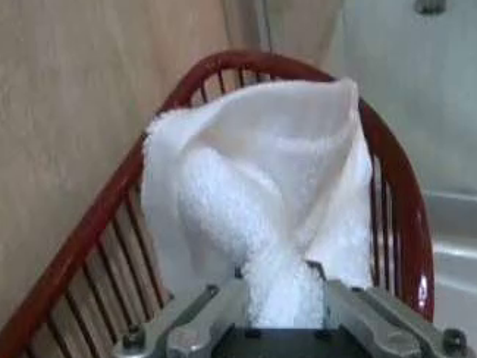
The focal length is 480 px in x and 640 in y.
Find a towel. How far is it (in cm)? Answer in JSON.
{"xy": [257, 173], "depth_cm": 19.6}
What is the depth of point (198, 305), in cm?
15.3
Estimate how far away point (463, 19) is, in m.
0.49
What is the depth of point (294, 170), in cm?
20.3
